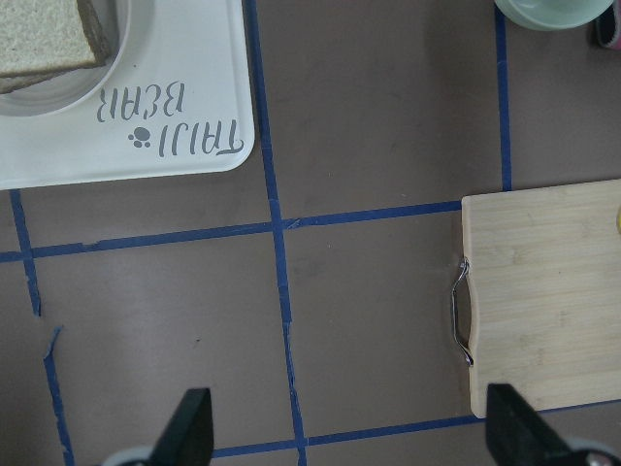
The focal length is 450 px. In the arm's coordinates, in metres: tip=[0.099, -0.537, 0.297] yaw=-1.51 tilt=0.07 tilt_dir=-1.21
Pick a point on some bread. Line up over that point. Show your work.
Bread: at (50, 38)
Where the gripper would land: (306, 263)
Offset right in the image ~ -0.211 m
Offset up in the image ~ 0.203 m
Image right, in the arm's axes = (cos(yaw), sin(yaw)) = (cos(-1.51), sin(-1.51)) = (0.061, -0.998)
Image up, in the arm's axes = (-sin(yaw), cos(yaw)) = (0.998, 0.061)
Move = offset right * image right + offset up * image up = -0.211 * (0.061, -0.998) + 0.203 * (0.998, 0.061) = (0.190, 0.223) m
Target = tip + move = (0.099, -0.537) + (0.190, 0.223) = (0.289, -0.314) m
Distance to move = sqrt(0.190**2 + 0.223**2) = 0.293 m
Already lined up (within 0.02 m)? 0.293 >= 0.02, so no
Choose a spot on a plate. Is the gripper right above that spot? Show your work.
Plate: at (49, 97)
Where the gripper would land: (306, 263)
Offset right in the image ~ -0.234 m
Offset up in the image ~ 0.164 m
Image right, in the arm's axes = (cos(yaw), sin(yaw)) = (cos(-1.51), sin(-1.51)) = (0.061, -0.998)
Image up, in the arm's axes = (-sin(yaw), cos(yaw)) = (0.998, 0.061)
Move = offset right * image right + offset up * image up = -0.234 * (0.061, -0.998) + 0.164 * (0.998, 0.061) = (0.149, 0.244) m
Target = tip + move = (0.099, -0.537) + (0.149, 0.244) = (0.248, -0.293) m
Distance to move = sqrt(0.149**2 + 0.244**2) = 0.286 m
Lined up (within 0.02 m)? 0.286 >= 0.02, so no
